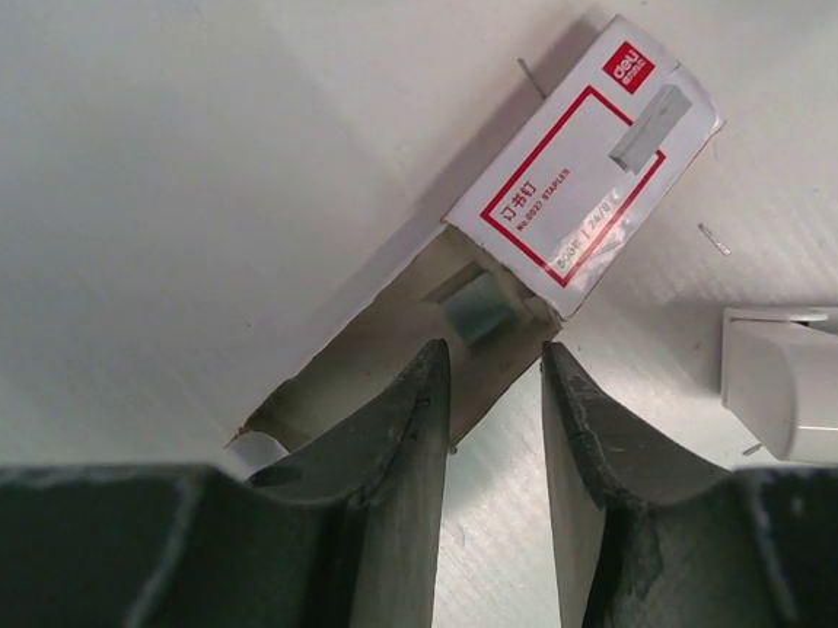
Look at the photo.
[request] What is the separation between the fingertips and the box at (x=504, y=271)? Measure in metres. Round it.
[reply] 0.02 m.
